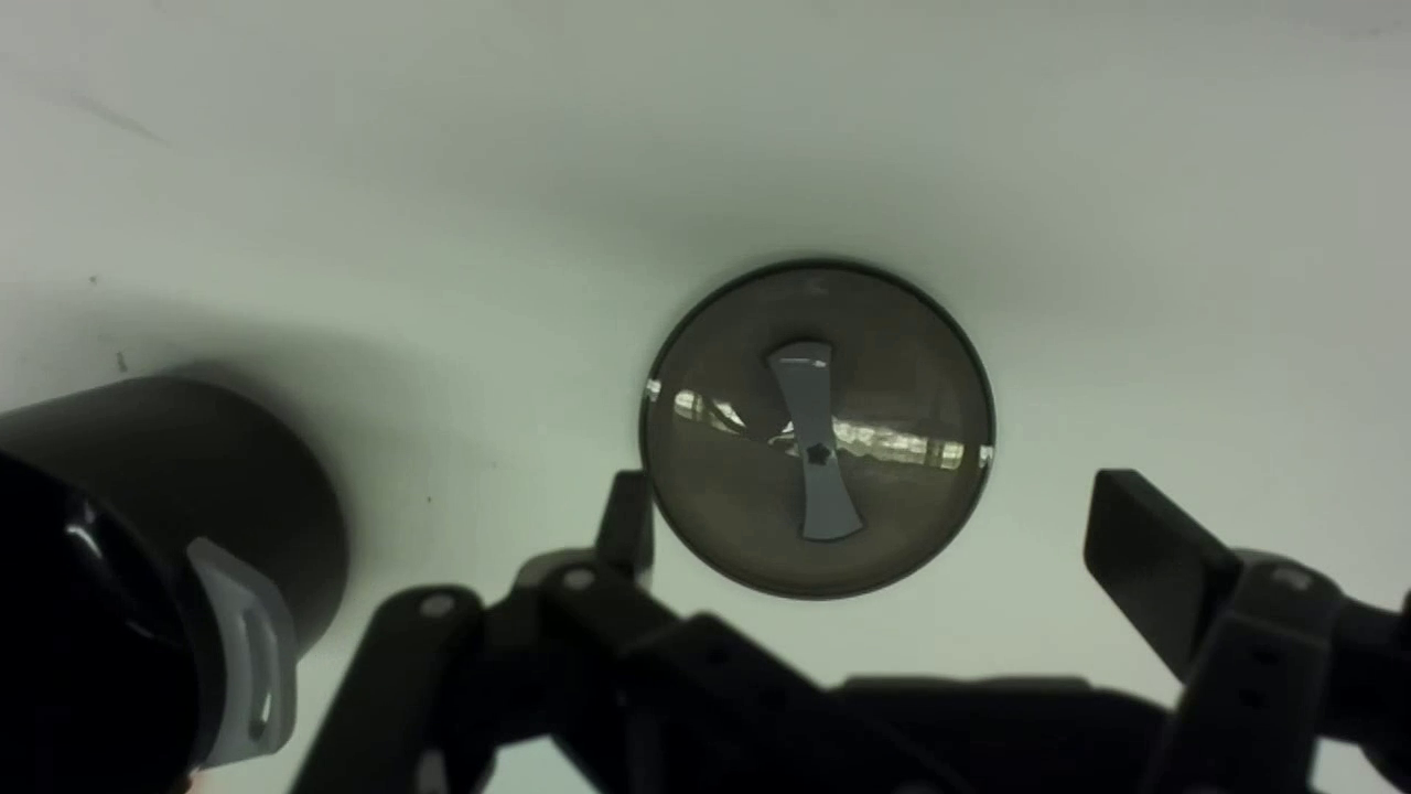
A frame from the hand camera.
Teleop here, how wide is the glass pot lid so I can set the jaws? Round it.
Something like 11 centimeters.

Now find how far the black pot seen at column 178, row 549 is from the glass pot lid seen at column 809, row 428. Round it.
Best guess: 17 centimeters.

